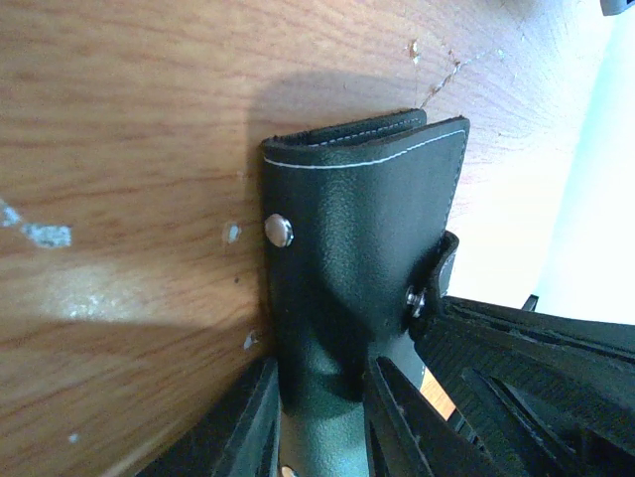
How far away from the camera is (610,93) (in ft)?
1.789

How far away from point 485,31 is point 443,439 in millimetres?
158

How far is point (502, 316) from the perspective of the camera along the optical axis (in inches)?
3.98

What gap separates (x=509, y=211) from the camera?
0.935 feet

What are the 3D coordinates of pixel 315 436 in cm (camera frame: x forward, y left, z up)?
(9.7, 0.0, -4.9)

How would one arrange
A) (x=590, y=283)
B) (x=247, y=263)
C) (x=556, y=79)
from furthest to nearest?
1. (x=590, y=283)
2. (x=556, y=79)
3. (x=247, y=263)

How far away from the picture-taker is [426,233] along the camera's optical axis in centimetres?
10.9

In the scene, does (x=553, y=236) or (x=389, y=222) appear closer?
(x=389, y=222)

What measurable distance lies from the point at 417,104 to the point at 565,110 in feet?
1.102

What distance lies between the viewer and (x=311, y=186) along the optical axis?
7.0 cm

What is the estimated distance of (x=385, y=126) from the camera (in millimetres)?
99

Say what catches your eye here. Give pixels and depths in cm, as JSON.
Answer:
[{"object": "card holder", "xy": [357, 258], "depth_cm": 8.0}]

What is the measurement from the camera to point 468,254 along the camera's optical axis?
224 millimetres

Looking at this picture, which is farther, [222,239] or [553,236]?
[553,236]

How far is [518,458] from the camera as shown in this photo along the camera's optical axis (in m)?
0.098

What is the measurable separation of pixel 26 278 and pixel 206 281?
3.0 cm

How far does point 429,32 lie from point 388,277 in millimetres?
79

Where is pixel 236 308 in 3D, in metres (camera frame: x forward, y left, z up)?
(0.083, 0.017, -0.015)
